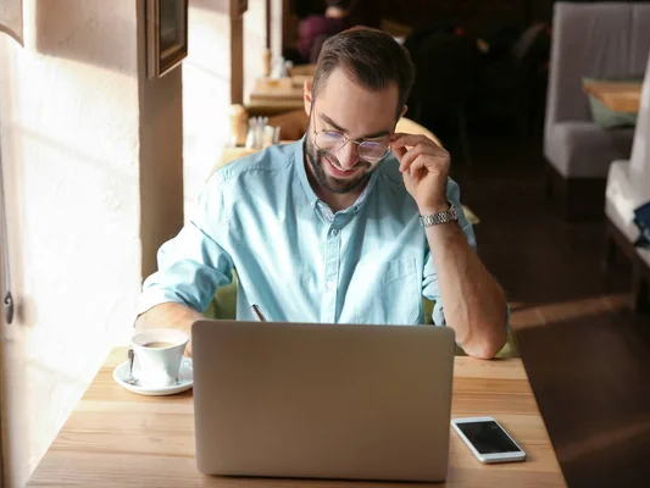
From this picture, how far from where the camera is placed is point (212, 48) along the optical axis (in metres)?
3.97

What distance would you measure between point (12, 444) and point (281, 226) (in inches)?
38.2

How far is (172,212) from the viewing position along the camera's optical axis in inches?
99.5

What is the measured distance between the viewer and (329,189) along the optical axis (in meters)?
1.93

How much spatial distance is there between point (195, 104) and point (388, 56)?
2343 millimetres

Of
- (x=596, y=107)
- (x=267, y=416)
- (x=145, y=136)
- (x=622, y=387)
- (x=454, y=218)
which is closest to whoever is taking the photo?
(x=267, y=416)

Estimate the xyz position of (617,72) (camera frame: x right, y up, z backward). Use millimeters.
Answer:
(1741, 1019, -6195)

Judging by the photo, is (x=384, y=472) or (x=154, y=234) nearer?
(x=384, y=472)

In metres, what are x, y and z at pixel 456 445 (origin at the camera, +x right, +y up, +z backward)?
(0.19, -0.29, -1.47)

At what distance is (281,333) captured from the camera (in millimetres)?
1272

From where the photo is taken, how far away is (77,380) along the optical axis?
7.69 feet

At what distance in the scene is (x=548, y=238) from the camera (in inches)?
220

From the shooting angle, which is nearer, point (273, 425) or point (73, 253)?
point (273, 425)

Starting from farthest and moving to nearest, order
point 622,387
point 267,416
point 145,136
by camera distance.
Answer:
point 622,387
point 145,136
point 267,416

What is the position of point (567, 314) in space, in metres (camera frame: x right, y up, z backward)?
(1.02, -0.30, -4.39)

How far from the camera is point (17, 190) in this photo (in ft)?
7.22

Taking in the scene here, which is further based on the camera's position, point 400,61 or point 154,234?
point 154,234

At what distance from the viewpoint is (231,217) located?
6.50 feet

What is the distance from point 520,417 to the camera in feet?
5.16

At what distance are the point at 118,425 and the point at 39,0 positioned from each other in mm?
968

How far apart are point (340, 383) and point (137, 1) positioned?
1.08 metres

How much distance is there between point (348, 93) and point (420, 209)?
24cm

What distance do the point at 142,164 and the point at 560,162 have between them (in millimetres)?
4292
